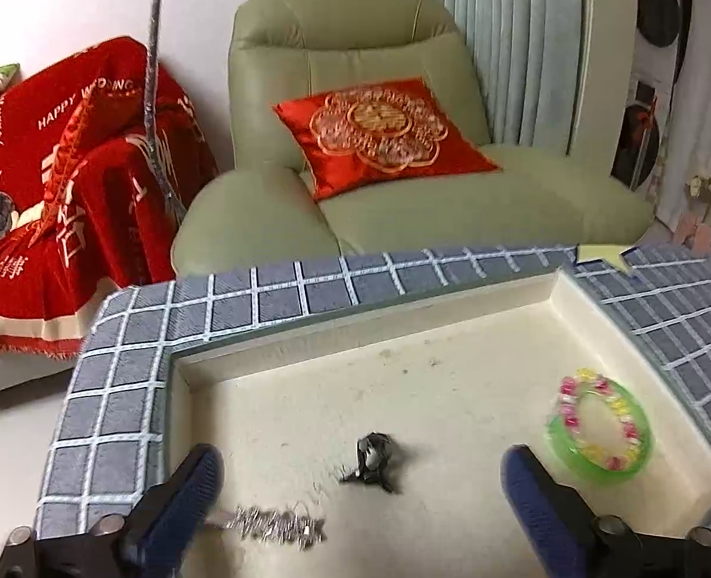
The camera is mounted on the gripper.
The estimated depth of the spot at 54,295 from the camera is 23.9in.
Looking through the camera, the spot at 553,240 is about 22.9in away.
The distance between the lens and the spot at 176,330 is 10.5in.
